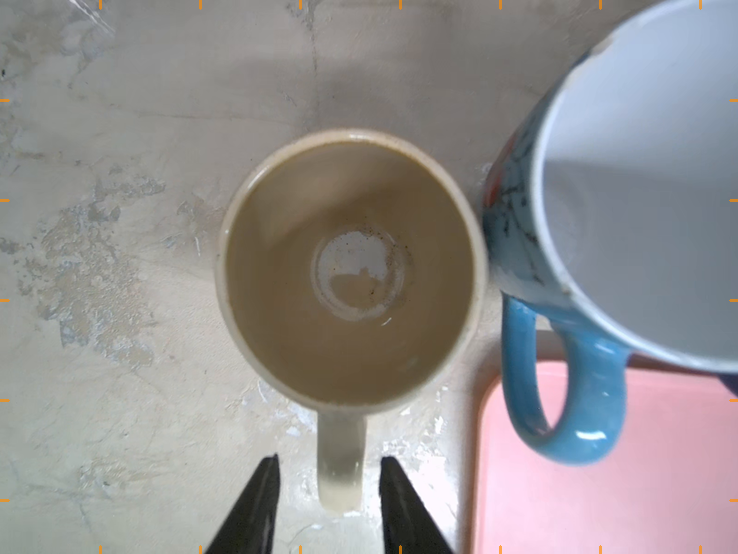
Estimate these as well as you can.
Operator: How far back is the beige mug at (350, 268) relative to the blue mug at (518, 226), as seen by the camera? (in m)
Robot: 0.094 meters
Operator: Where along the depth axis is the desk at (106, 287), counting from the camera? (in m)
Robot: 0.188 meters
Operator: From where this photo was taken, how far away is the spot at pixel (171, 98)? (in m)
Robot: 0.187 meters
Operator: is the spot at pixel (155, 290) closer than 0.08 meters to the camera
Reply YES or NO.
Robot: NO
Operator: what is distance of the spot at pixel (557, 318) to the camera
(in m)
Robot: 0.103 meters
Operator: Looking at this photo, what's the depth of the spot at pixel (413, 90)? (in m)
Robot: 0.184 meters
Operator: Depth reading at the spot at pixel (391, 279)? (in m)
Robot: 0.181 meters
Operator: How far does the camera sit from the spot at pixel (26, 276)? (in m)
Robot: 0.190 meters
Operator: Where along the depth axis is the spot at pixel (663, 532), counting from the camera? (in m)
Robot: 0.180 meters
